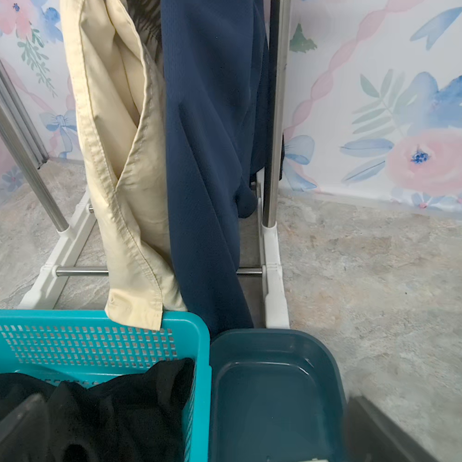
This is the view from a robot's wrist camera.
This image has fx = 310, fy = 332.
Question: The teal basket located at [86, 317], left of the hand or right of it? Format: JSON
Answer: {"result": "left"}

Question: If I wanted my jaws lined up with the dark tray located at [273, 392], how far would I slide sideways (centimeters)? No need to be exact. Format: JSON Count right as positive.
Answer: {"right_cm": 9}

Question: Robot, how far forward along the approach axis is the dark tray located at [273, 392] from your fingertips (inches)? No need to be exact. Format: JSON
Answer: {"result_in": 9}

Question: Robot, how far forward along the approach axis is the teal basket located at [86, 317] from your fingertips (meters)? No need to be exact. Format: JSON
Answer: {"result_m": 0.25}

